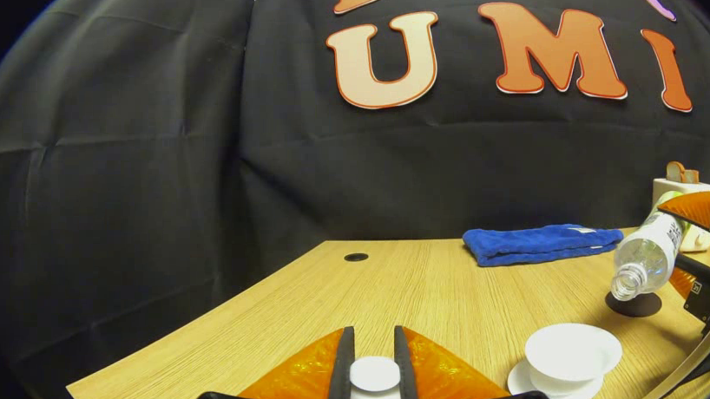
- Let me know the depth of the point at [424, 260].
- 57.3 centimeters
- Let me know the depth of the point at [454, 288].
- 42.2 centimeters
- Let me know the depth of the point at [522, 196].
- 59.7 centimeters
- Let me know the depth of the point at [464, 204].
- 65.5 centimeters
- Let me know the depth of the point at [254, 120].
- 82.8 centimeters
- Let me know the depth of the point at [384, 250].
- 67.4 centimeters
